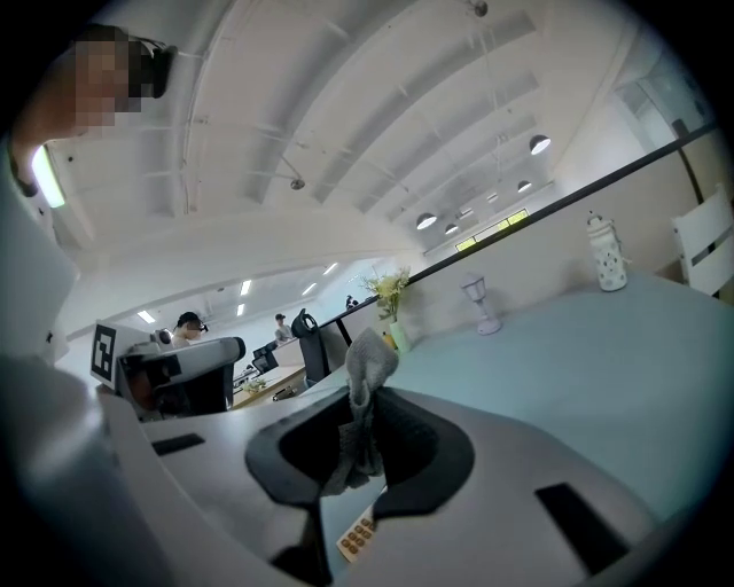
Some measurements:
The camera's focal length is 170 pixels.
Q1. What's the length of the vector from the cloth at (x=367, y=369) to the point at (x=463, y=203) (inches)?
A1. 248.8 inches

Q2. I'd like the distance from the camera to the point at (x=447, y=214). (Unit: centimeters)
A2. 518.9 centimeters

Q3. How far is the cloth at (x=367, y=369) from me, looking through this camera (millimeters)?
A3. 100 millimeters

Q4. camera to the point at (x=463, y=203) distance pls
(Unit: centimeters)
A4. 470.3 centimeters

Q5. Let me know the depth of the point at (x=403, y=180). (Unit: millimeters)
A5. 3696 millimeters

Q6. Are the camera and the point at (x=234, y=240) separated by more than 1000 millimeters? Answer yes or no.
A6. Yes

